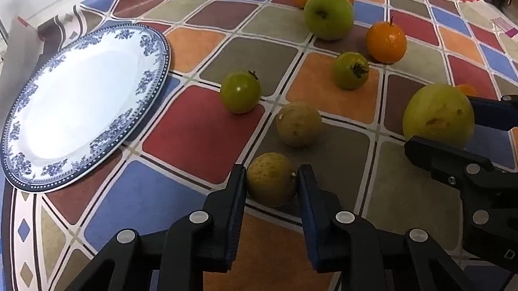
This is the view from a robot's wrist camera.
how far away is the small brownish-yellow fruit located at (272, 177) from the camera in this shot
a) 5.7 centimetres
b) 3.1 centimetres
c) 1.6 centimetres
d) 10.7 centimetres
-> d) 10.7 centimetres
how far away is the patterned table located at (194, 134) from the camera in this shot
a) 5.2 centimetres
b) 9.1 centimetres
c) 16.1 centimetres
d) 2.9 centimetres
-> c) 16.1 centimetres
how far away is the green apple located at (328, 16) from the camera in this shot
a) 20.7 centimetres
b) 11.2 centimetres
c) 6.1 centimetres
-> a) 20.7 centimetres
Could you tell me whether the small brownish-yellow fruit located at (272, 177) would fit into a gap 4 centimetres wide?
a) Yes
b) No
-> a) Yes
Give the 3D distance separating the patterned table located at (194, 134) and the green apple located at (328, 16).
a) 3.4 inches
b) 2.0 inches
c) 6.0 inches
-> c) 6.0 inches
